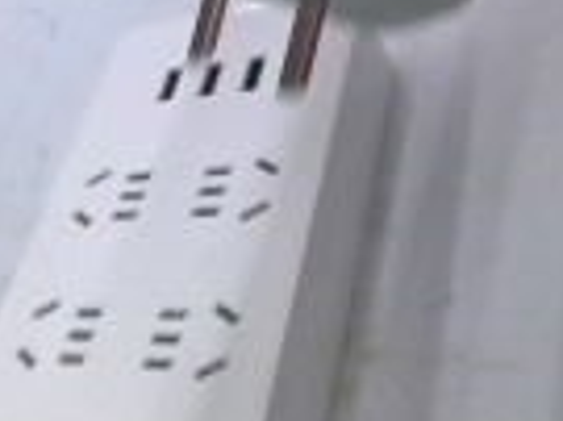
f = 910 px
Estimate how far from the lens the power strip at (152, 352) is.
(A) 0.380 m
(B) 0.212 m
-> (B) 0.212 m
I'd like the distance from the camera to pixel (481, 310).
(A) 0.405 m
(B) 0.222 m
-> (B) 0.222 m
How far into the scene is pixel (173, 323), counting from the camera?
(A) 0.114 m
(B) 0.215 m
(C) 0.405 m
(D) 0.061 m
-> (B) 0.215 m
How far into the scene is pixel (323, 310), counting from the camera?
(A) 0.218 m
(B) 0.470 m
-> (A) 0.218 m
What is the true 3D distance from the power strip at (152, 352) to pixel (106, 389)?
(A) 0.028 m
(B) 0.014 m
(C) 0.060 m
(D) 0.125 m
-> (B) 0.014 m
